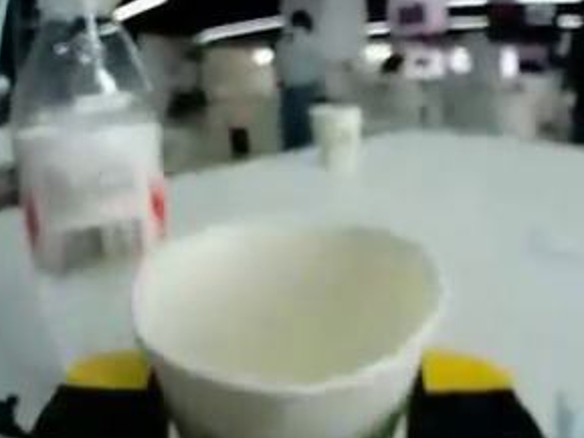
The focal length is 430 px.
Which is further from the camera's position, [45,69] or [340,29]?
[340,29]

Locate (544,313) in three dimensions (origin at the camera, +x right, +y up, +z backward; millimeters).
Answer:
(139, -57, -206)

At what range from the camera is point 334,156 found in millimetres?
592

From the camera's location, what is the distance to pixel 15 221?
0.386 meters

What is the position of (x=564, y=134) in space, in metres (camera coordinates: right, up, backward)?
(1.718, 0.477, -2.270)

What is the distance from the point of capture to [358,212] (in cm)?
40.2

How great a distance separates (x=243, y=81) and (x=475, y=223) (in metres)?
5.026

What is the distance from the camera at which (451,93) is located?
2306 millimetres

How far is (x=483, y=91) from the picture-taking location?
6.687 ft

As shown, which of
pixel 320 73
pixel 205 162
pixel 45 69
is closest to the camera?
pixel 45 69

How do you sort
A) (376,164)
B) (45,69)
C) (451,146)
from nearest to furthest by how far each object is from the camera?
(45,69)
(376,164)
(451,146)

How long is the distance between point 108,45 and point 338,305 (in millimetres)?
113

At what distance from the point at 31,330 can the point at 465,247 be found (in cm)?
29.7

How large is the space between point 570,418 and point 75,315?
0.190m

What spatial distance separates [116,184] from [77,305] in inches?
1.81

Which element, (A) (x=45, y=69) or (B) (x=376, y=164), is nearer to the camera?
(A) (x=45, y=69)

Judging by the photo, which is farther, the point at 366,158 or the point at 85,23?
the point at 366,158

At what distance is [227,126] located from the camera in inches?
197.42

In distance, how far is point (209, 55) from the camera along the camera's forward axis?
4967 millimetres

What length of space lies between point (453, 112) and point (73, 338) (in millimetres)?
2476

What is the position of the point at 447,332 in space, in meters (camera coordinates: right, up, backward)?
(0.079, -0.059, -0.204)

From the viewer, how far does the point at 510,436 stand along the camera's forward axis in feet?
0.220

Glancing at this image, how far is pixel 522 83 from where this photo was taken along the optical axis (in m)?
2.120
